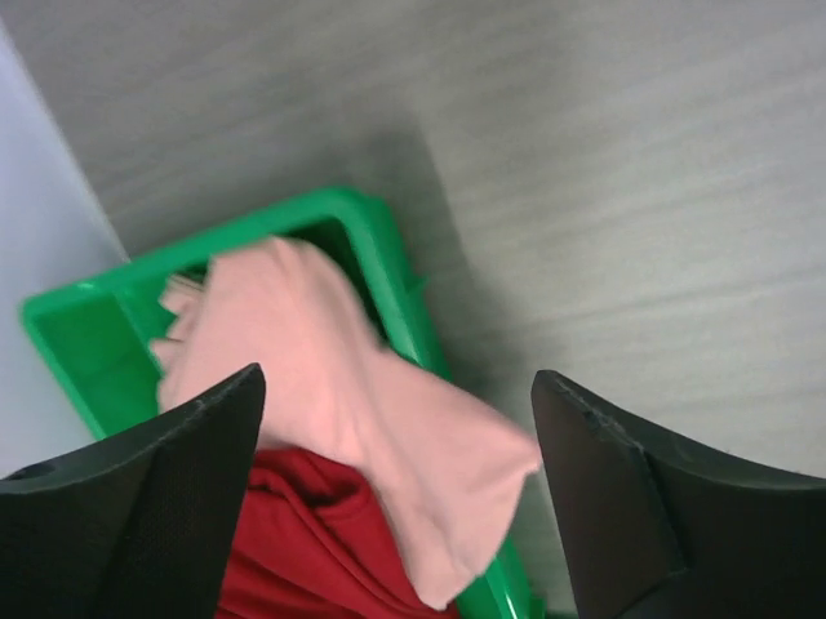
camera-to-coral cloth seen at [445, 463] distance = 24.8 cm
L/R of the coral cloth seen at [445, 463] w.r.t. gripper = Right
